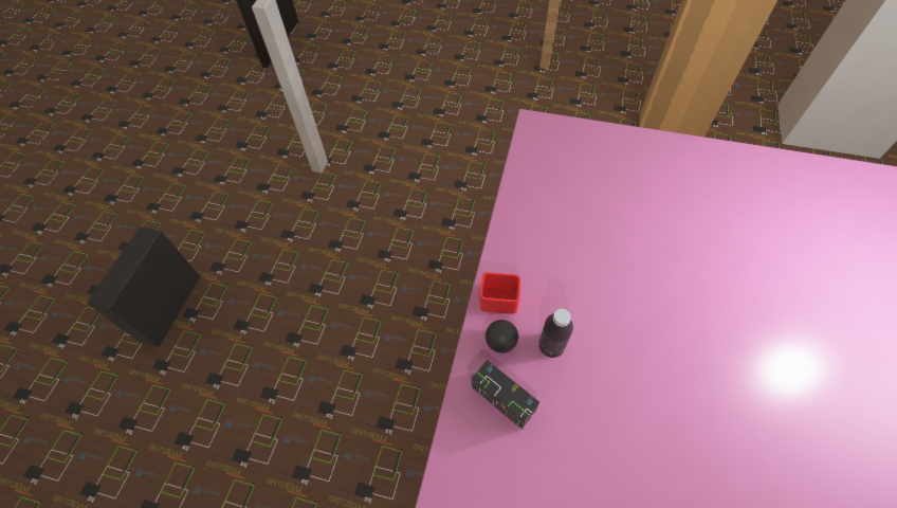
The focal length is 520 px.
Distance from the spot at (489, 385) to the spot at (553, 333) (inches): 6.0
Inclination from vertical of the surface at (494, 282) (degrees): 2
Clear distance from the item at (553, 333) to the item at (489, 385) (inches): 4.1
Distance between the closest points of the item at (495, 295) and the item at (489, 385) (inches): 5.1
